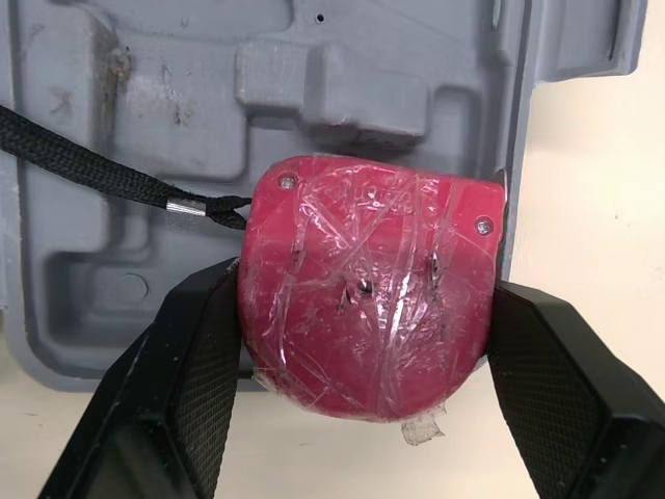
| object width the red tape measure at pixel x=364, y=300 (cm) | 6 |
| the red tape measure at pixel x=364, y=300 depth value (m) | 0.08 |
